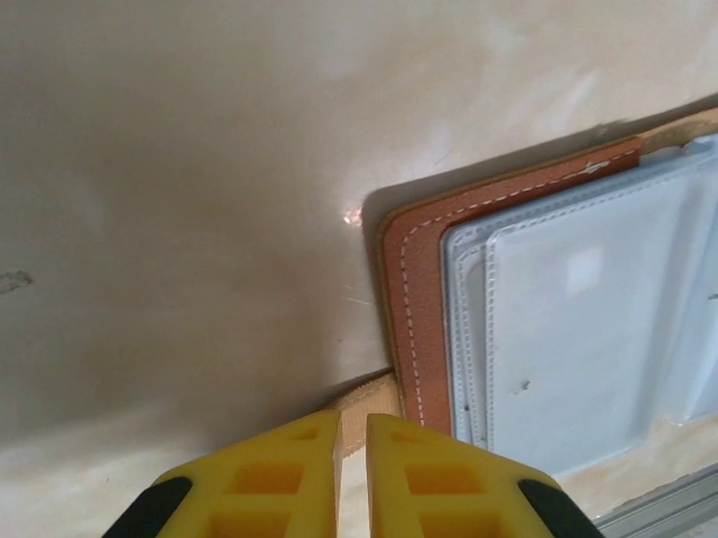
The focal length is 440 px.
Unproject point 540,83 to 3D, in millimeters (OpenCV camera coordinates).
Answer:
(34, -34, 78)

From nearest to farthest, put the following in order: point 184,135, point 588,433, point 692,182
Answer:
point 184,135
point 692,182
point 588,433

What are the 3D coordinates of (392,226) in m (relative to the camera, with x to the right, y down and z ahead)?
(0.007, -0.008, 0.078)

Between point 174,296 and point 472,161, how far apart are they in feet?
0.193

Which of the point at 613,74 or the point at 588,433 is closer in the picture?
the point at 613,74

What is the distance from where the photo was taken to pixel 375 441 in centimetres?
7.6

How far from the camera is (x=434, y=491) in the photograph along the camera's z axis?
0.072m

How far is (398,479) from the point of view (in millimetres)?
64

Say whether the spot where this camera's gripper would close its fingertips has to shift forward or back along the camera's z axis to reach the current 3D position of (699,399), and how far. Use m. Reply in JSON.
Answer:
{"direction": "forward", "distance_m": 0.041}

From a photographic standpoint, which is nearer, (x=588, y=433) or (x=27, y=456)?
(x=27, y=456)

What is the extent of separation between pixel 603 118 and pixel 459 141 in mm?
33

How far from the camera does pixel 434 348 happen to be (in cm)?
9.6

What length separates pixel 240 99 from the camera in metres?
0.064

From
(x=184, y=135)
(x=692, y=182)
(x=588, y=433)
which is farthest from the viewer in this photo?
(x=588, y=433)

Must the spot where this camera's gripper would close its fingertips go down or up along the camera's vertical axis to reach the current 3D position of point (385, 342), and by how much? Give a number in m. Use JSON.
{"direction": "up", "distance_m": 0.019}

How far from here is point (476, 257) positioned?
0.084m

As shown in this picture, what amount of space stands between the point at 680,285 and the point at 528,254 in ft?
0.161

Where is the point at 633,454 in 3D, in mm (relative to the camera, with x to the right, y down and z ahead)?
(114, 74, 177)

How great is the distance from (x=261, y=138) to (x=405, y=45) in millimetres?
26

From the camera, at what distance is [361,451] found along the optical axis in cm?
11.4

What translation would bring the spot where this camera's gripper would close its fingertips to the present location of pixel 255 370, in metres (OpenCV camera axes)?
(-0.020, -0.014, -0.004)

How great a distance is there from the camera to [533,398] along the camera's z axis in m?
0.109

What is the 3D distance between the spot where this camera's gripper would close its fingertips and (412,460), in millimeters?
26

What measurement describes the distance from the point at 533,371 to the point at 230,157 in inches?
3.25

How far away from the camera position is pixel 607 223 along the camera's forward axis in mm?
87

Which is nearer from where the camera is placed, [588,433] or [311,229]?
[311,229]

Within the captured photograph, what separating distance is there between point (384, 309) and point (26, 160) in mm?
65
